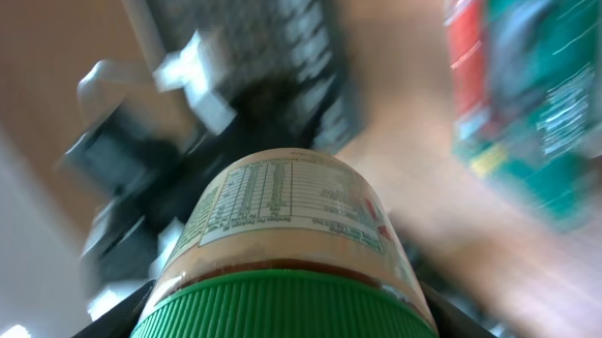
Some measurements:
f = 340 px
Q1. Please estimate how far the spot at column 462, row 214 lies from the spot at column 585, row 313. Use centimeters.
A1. around 15.2 cm

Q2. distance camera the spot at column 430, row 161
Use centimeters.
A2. around 45.5 cm

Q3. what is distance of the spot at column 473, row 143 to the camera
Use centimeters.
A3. around 34.6 cm

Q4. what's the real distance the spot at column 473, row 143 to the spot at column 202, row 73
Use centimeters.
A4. around 27.2 cm

